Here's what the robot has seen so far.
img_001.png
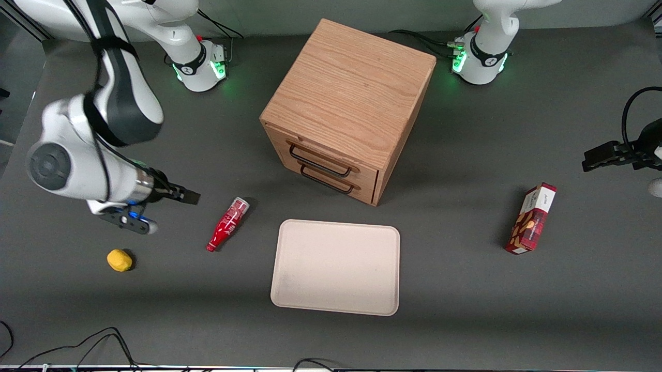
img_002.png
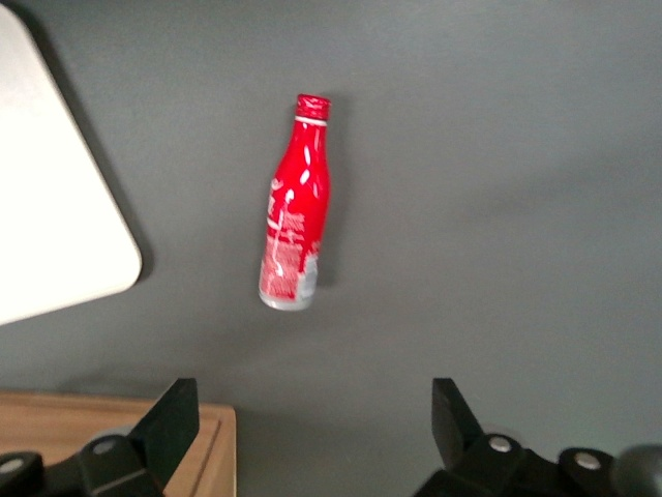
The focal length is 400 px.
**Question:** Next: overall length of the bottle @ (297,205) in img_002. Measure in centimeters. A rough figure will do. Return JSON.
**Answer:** {"value_cm": 19}

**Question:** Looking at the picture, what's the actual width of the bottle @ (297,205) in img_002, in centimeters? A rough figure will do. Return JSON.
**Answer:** {"value_cm": 5}

